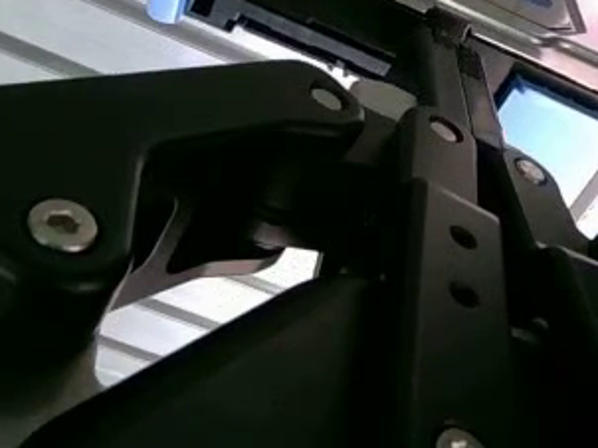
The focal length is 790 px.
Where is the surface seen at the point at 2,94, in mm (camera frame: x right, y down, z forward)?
(-33, -15, 89)

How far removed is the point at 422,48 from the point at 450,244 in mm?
71

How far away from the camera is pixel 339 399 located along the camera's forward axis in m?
0.076

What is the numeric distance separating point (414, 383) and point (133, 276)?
4.3 centimetres

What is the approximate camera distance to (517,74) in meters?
0.159

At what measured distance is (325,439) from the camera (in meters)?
0.072

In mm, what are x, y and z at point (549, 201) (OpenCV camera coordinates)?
(39, -3, 120)

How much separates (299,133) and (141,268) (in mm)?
27

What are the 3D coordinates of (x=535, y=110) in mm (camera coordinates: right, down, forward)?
(50, -24, 161)

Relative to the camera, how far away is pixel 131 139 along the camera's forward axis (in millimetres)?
91

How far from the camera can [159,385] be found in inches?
2.81

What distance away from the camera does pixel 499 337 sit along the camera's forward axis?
81 millimetres

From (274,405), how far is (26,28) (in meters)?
0.310

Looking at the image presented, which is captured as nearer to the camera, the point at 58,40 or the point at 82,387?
the point at 82,387

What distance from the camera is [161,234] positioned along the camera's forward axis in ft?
0.338

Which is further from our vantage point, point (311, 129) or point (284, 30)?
point (284, 30)

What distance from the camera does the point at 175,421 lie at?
68 mm

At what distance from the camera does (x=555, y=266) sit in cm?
9.8

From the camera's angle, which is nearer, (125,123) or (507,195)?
(125,123)

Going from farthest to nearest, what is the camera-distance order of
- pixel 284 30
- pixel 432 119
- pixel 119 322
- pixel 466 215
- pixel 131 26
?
1. pixel 119 322
2. pixel 131 26
3. pixel 284 30
4. pixel 432 119
5. pixel 466 215

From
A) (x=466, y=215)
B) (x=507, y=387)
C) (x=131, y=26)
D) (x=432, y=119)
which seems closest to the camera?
(x=507, y=387)

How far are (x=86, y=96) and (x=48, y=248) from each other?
2.6cm

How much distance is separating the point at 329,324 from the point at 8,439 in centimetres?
3.1
